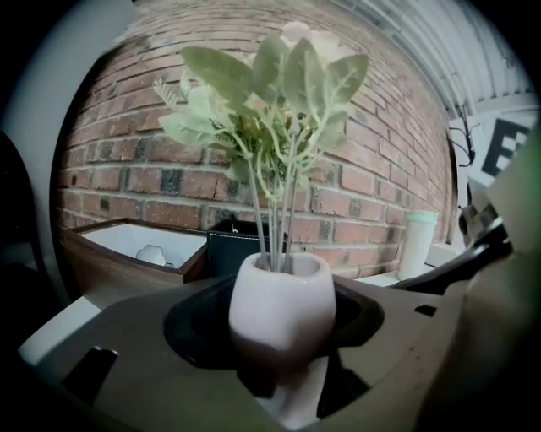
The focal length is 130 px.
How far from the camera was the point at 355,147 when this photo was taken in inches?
9.36

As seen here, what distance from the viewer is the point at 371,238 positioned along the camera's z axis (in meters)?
0.275

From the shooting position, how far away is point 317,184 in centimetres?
22.9

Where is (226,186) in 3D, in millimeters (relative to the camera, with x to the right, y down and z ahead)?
(-74, -46, 199)

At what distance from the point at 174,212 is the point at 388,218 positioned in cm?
49.8

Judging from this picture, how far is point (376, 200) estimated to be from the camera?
26.6cm

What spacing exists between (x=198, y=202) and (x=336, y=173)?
264mm

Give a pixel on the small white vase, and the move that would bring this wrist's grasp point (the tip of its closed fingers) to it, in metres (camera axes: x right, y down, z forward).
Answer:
(283,306), offset (-0.003, -0.011, -0.059)

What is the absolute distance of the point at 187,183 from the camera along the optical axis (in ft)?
0.607

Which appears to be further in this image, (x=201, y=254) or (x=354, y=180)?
(x=354, y=180)

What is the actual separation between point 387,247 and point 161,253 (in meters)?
0.525

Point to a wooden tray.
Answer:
(119, 271)

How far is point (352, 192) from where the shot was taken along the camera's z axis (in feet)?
0.810

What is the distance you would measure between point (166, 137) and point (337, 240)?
388 millimetres

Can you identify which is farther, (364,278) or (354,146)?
(364,278)

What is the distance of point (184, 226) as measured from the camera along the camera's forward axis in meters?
0.191

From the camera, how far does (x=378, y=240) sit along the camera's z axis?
282 mm

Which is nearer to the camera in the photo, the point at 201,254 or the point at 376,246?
the point at 201,254

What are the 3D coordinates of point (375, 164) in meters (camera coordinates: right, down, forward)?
(0.258, -0.128, 0.255)
